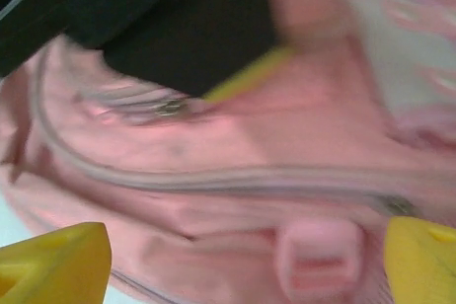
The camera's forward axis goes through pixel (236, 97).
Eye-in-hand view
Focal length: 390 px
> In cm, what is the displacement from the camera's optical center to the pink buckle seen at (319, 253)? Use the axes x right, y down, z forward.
(3.4, 6.4, 16.0)
